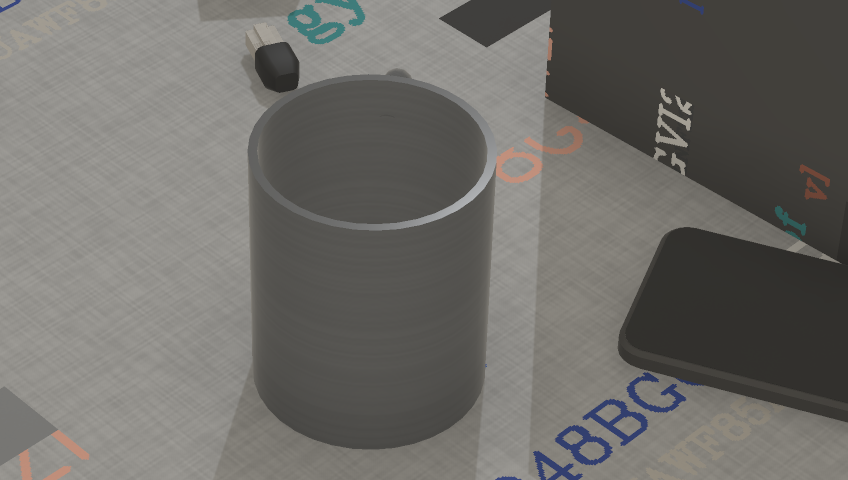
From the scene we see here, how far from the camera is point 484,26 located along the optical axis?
104.2 centimetres

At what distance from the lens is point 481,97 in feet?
3.306

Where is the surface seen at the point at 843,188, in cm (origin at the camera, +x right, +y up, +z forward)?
(14.5, 1.8, 92.0)

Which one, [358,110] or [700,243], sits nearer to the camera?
[358,110]

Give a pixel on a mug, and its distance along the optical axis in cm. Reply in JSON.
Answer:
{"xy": [370, 292], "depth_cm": 82.0}

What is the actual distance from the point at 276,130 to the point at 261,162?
0.042ft

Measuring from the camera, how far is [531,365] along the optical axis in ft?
2.941

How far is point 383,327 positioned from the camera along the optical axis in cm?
83.0

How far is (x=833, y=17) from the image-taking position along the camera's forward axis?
34.83 inches

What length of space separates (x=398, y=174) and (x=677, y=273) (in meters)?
0.108

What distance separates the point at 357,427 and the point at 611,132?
0.189 metres

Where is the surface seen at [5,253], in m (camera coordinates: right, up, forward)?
(-0.146, -0.005, 0.933)

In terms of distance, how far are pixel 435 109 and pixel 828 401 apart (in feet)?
0.528

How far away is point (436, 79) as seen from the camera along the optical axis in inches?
39.98

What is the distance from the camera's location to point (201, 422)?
872 mm

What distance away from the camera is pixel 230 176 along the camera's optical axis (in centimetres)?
96.8

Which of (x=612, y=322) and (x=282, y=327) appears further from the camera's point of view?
(x=612, y=322)
